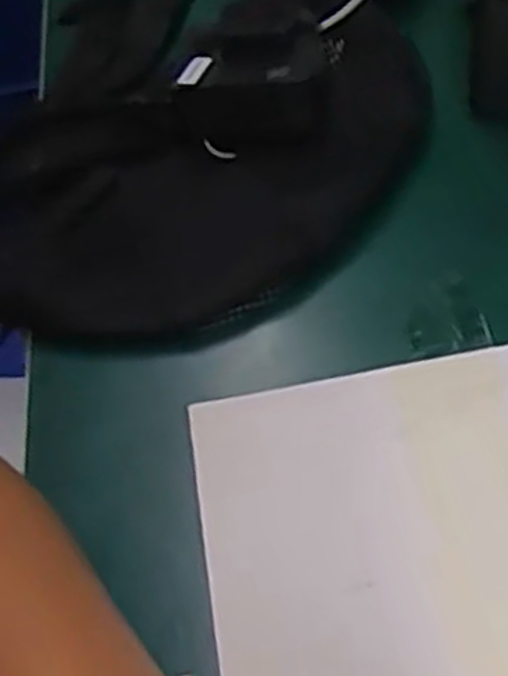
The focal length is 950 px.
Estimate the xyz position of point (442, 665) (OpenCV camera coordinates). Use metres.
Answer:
(0.065, 0.112, 0.333)

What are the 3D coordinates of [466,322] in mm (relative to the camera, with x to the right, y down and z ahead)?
(94, -7, 420)

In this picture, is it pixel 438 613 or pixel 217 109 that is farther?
pixel 217 109

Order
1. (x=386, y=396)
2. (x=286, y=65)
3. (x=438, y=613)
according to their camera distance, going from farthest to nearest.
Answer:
(x=286, y=65) → (x=386, y=396) → (x=438, y=613)

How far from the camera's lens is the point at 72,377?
0.43 meters

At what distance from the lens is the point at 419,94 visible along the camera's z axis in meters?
0.49

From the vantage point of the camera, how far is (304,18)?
49.0cm

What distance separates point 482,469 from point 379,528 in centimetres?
4.7

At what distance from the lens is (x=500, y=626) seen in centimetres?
34.0

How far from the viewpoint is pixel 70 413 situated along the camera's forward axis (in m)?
0.41

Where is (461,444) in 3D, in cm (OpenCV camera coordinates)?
(8.3, 4.2, 38.1)

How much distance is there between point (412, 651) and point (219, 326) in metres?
0.17

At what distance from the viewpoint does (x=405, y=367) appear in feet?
1.35

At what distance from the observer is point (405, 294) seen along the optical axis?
1.426ft

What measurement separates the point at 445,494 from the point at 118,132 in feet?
0.83

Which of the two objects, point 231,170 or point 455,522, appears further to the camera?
point 231,170

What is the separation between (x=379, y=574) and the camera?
355 mm

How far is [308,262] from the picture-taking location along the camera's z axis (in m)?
0.46

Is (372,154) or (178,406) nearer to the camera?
(178,406)

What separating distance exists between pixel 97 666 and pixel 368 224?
263 millimetres

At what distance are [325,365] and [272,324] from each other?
0.04 m

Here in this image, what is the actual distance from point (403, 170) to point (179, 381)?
165 mm

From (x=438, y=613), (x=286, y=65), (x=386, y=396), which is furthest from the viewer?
(x=286, y=65)
